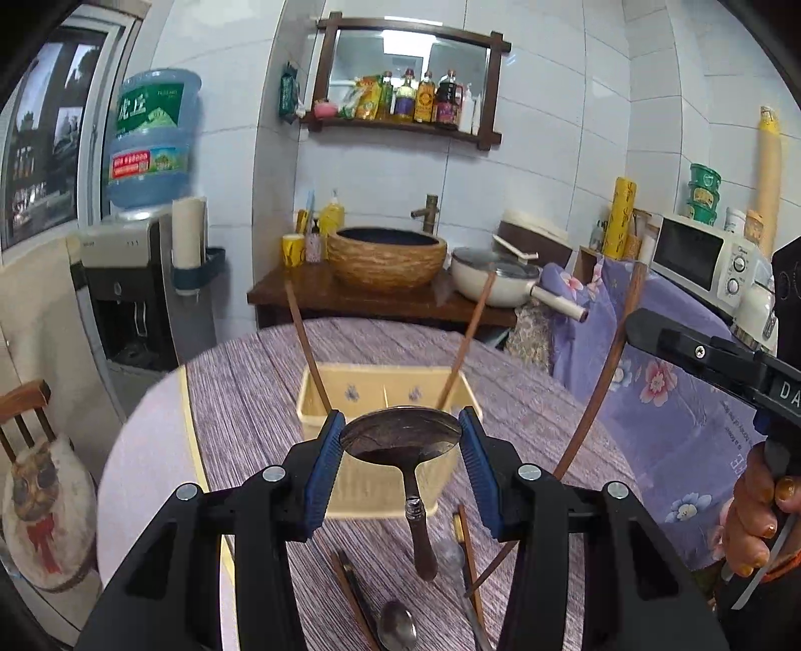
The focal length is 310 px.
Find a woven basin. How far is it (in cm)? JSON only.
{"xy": [371, 258], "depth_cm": 80.4}
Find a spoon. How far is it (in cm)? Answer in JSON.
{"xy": [401, 437], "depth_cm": 11.0}
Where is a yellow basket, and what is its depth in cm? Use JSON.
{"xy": [365, 489], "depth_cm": 25.9}
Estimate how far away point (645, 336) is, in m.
0.103
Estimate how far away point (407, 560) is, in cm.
24.5
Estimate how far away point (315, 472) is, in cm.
8.1
